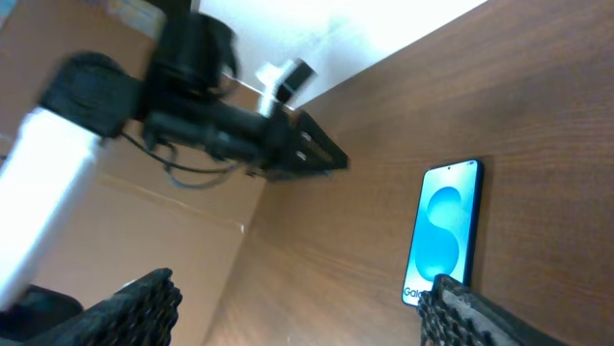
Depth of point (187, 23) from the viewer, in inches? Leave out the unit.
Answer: 11.7
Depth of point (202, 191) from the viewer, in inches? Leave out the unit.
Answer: 36.9
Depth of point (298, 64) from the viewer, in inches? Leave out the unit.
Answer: 14.0
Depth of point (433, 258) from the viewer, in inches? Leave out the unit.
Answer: 12.6
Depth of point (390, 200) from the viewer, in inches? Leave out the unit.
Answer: 17.1
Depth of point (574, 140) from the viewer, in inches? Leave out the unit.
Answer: 10.2
